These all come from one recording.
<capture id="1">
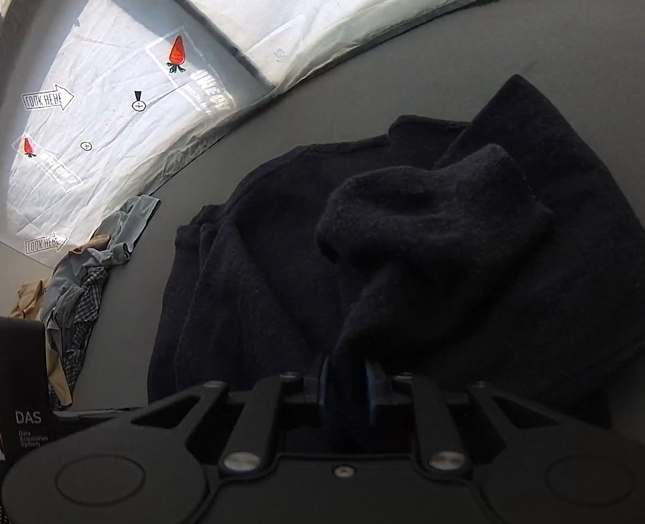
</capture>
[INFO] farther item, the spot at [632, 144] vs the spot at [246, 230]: the spot at [246, 230]
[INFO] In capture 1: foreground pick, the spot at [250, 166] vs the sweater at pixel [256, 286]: the sweater at pixel [256, 286]
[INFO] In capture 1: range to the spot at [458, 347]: 13.3 centimetres
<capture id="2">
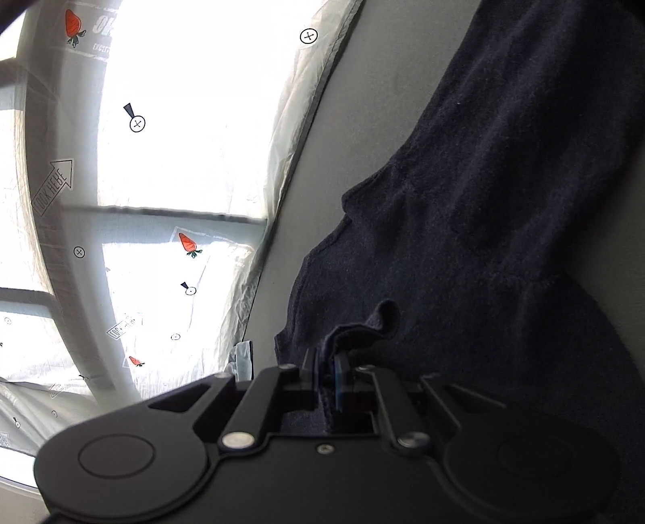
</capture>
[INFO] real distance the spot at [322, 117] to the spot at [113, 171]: 35.8 centimetres
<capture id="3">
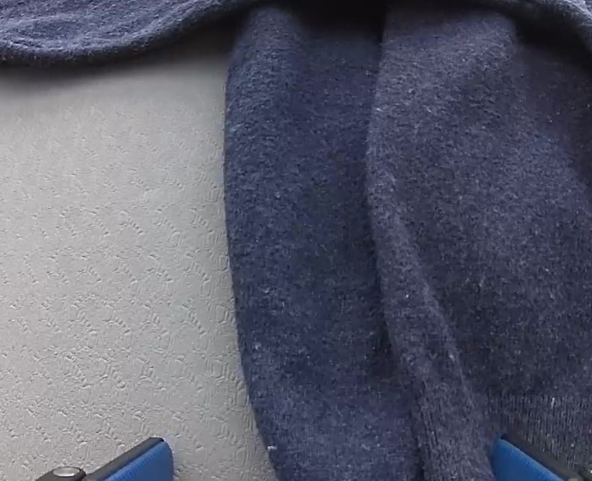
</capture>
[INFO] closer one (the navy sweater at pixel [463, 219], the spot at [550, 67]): the navy sweater at pixel [463, 219]
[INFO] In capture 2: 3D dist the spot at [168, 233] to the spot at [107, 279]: 19.2 centimetres
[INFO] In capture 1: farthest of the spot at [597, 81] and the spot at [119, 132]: the spot at [119, 132]
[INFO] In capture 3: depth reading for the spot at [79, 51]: 21.0 centimetres
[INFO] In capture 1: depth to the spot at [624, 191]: 15.1 centimetres
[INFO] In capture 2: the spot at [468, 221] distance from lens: 16.9 centimetres
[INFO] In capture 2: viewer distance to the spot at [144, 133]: 36.5 centimetres
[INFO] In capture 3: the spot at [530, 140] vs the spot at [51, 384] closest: the spot at [51, 384]
